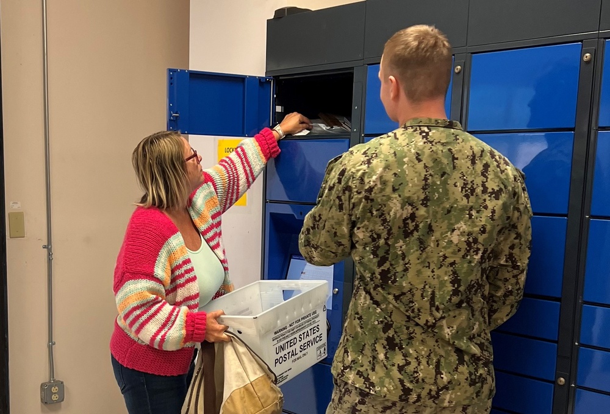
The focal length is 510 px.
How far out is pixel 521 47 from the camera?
1.71m

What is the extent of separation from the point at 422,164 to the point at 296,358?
841 millimetres

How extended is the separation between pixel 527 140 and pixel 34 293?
2495 millimetres

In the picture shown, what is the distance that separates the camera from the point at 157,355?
1764 mm

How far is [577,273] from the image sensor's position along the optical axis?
166 centimetres

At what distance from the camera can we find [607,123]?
1.58 meters

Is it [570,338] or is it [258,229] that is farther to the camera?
[258,229]

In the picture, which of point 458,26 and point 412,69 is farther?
point 458,26

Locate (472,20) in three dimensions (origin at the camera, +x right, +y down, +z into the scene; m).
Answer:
(0.59, -0.66, 1.79)

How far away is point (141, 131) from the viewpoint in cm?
304

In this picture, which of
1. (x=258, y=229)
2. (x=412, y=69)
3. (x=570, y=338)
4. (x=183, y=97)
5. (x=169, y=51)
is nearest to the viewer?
(x=412, y=69)

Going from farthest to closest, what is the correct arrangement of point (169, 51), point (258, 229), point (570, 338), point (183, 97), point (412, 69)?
1. point (169, 51)
2. point (258, 229)
3. point (183, 97)
4. point (570, 338)
5. point (412, 69)

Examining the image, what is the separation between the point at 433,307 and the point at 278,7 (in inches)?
70.3

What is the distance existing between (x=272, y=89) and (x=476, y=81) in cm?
97

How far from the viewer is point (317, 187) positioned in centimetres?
220

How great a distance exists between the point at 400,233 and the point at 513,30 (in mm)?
867

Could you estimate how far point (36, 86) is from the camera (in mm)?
2633

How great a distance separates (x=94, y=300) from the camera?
2.92 meters

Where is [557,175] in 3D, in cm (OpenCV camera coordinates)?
(83, -10, 167)

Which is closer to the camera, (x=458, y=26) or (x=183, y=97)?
(x=458, y=26)

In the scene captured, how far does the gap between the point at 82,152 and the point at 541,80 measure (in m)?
2.30

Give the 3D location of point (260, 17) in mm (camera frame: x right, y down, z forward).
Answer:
(-226, -959, 2578)

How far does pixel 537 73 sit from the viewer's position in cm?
168
